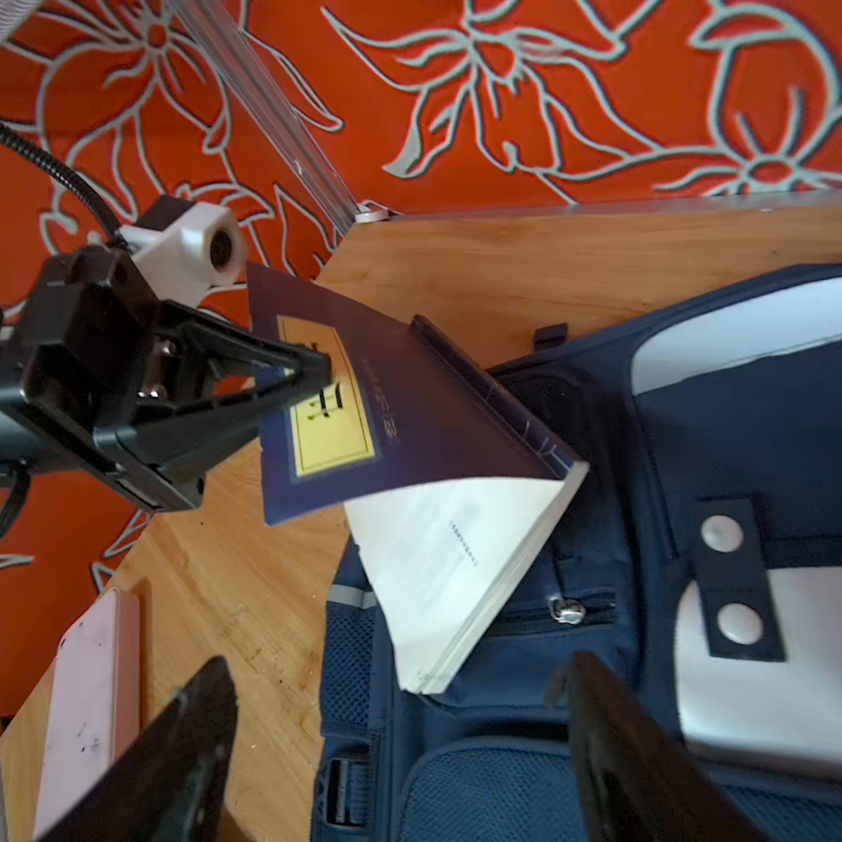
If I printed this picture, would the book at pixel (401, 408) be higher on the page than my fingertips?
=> yes
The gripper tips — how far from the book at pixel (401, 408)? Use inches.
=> about 4.9 inches
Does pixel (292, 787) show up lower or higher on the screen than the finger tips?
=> lower
